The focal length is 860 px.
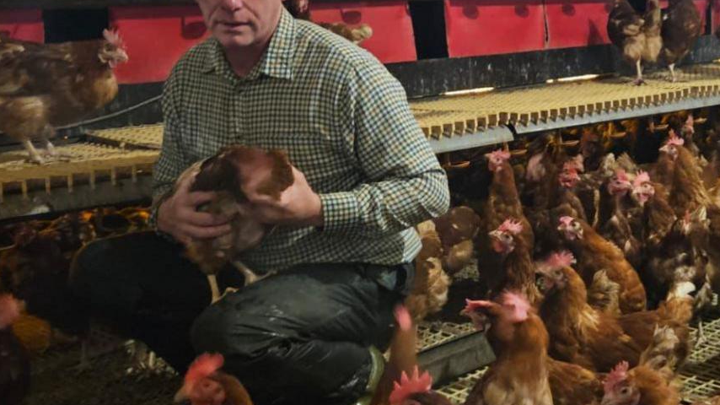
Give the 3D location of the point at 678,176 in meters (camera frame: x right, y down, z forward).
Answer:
(1.62, -0.13, 4.49)

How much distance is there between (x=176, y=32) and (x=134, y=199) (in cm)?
150

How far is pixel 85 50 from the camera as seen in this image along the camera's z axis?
2.94 m

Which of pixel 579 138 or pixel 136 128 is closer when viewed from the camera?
pixel 136 128

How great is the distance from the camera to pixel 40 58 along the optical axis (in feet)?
9.42

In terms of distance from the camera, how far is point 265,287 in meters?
2.37

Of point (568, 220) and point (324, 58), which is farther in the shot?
point (568, 220)

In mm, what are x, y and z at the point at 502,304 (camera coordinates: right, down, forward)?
(393, 282, 2415)

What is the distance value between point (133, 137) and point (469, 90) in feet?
8.46

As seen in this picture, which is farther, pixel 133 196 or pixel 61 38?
pixel 61 38

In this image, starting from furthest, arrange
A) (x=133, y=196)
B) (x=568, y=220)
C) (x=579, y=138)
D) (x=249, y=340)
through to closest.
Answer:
(x=579, y=138), (x=568, y=220), (x=133, y=196), (x=249, y=340)

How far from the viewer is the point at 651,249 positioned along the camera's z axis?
12.7 ft

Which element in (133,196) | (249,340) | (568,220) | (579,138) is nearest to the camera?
(249,340)

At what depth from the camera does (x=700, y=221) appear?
3.96 metres

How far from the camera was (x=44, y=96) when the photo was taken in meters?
2.89

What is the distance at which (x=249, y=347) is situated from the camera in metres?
2.29

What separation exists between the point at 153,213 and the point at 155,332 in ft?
1.39

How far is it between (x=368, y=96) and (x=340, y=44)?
0.20 meters

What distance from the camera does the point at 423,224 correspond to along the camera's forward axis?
363 centimetres

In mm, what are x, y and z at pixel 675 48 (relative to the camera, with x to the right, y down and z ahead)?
(2176, -1065, 6052)

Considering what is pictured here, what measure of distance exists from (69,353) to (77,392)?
1.18ft

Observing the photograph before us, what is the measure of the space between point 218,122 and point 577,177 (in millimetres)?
2358

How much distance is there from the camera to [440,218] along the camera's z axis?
3.88 metres
